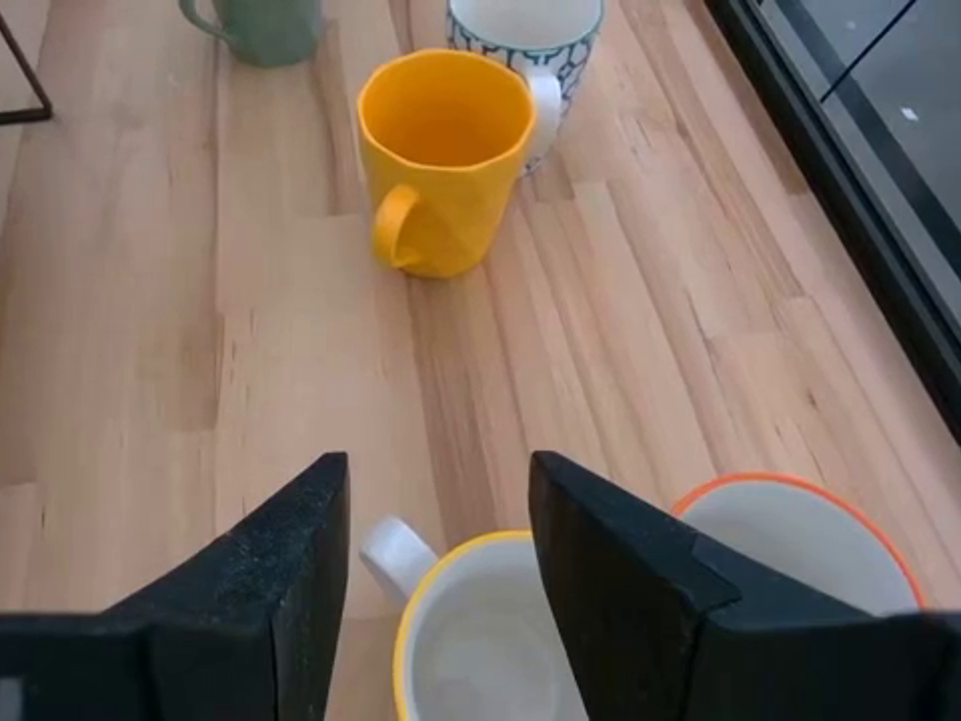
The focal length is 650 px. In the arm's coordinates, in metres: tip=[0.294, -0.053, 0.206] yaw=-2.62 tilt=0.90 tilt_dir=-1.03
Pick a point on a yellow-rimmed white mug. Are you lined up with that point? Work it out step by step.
Yellow-rimmed white mug: pixel (481, 661)
Where the gripper would land if lowered vertically: (430, 604)
Error right in the picture ≈ 0.022 m
Error up in the picture ≈ -0.009 m
Picture right, in the arm's axes = (cos(yaw), sin(yaw)) = (cos(-2.62), sin(-2.62)) = (-0.867, -0.498)
Picture up, in the arm's axes = (-sin(yaw), cos(yaw)) = (0.498, -0.867)
Move = error right × picture right + error up × picture up = 0.022 × (-0.867, -0.498) + (-0.009) × (0.498, -0.867) = (-0.024, -0.003) m
New position = tip + move = (0.294, -0.053) + (-0.024, -0.003) = (0.270, -0.056) m
Distance to move = √((-0.024)² + (-0.003)²) = 0.024 m
Lined up (within 0.02 m)? 0.024 ≥ 0.02, so no
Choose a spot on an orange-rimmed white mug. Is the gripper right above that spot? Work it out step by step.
Orange-rimmed white mug: pixel (775, 517)
Where the gripper would land if lowered vertically: (430, 604)
Error right in the picture ≈ 0.123 m
Error up in the picture ≈ 0.031 m
Picture right, in the arm's axes = (cos(yaw), sin(yaw)) = (cos(-2.62), sin(-2.62)) = (-0.867, -0.498)
Picture up, in the arm's axes = (-sin(yaw), cos(yaw)) = (0.498, -0.867)
Move = error right × picture right + error up × picture up = 0.123 × (-0.867, -0.498) + 0.031 × (0.498, -0.867) = (-0.091, -0.088) m
New position = tip + move = (0.294, -0.053) + (-0.091, -0.088) = (0.203, -0.141) m
Distance to move = √((-0.091)² + (-0.088)²) = 0.127 m
Lined up (within 0.02 m)? 0.127 ≥ 0.02, so no
